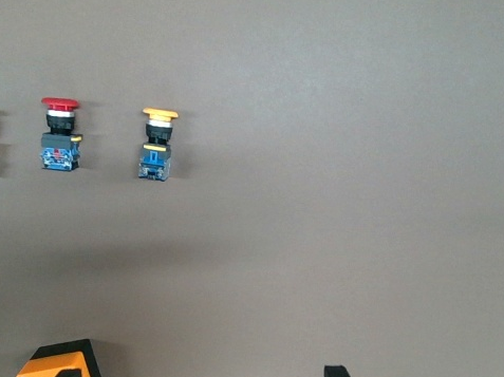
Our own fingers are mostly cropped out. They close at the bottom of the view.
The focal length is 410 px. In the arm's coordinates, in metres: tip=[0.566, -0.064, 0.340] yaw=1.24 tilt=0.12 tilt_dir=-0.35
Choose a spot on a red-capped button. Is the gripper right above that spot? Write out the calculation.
Red-capped button: pixel (55, 102)
Going straight down, the gripper lands at: (219, 208)
Gap right in the image ≈ -0.173 m
Gap up in the image ≈ 0.124 m
Image right, in the arm's axes = (cos(yaw), sin(yaw)) = (cos(1.24), sin(1.24)) = (0.325, 0.946)
Image up, in the arm's axes = (-sin(yaw), cos(yaw)) = (-0.946, 0.325)
Move = gap right × image right + gap up × image up = -0.173 × (0.325, 0.946) + 0.124 × (-0.946, 0.325) = (-0.174, -0.123) m
Goal = tip + move = (0.566, -0.064) + (-0.174, -0.123) = (0.392, -0.187) m
Length of the move = √((-0.174)² + (-0.123)²) = 0.213 m
Lined up (within 0.02 m)? 0.213 ≥ 0.02, so no
